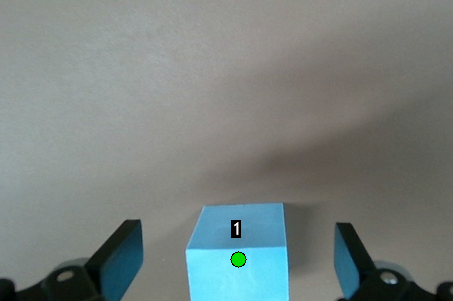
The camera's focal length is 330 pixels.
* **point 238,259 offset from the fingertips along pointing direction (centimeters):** 2.5
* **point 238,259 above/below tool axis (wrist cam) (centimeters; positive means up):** -3.1
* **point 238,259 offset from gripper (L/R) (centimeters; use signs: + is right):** -0.3
